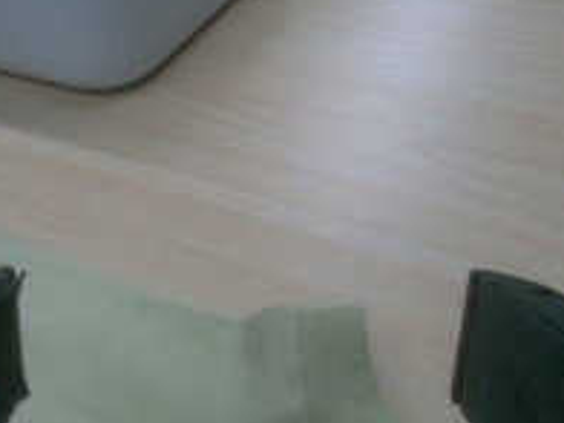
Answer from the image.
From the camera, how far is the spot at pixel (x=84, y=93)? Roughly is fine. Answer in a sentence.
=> Along the camera's viewing axis, the spot at pixel (x=84, y=93) is 28 centimeters out.
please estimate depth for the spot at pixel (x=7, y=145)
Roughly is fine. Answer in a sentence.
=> In camera coordinates, the spot at pixel (x=7, y=145) has a depth of 25 centimeters.
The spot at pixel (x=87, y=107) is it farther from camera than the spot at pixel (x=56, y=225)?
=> Yes
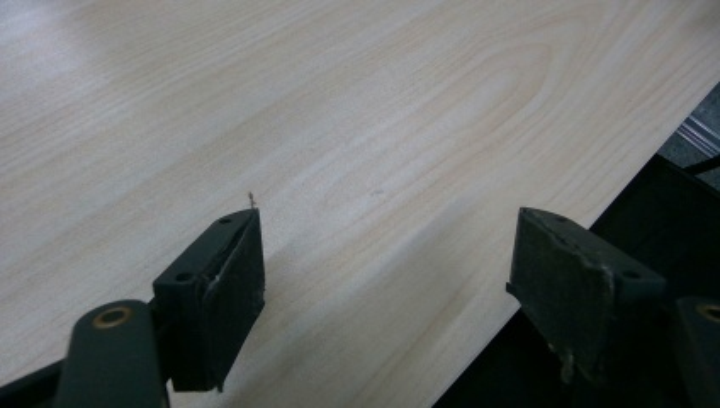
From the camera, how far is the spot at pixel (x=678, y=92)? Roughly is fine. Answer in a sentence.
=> Along the camera's viewing axis, the spot at pixel (x=678, y=92) is 16 centimeters out.
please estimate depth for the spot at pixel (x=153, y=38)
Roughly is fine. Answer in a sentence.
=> In camera coordinates, the spot at pixel (x=153, y=38) has a depth of 14 centimeters.
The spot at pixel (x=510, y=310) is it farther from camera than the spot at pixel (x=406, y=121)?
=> No
